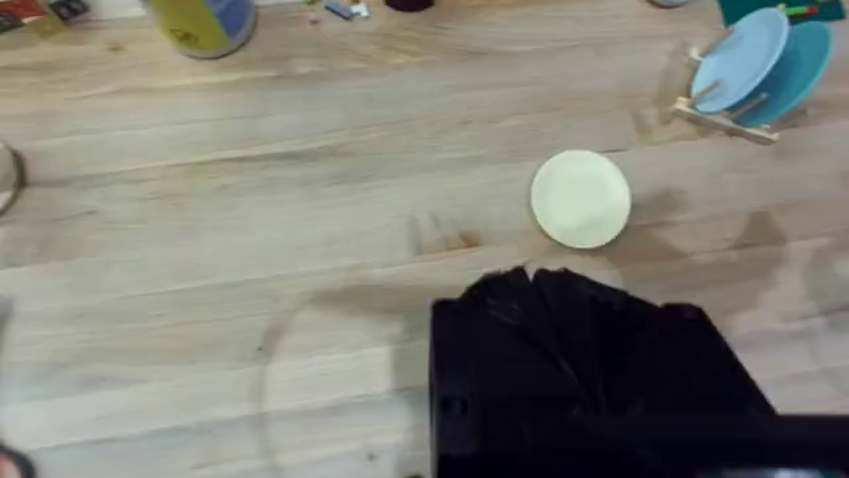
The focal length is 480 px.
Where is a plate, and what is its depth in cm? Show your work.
Pixel: (579, 187)
Opposite edges: (531, 199), (629, 199)
Apparent size = 629 - 531 = 98 px
Physical size ≈ 11.3 cm
Distance = focal length × physical size / apparent size = 480 × 11.3 / 98 = 55.3 cm
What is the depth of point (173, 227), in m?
0.525
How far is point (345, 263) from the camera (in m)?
0.531
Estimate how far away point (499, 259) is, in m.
0.541
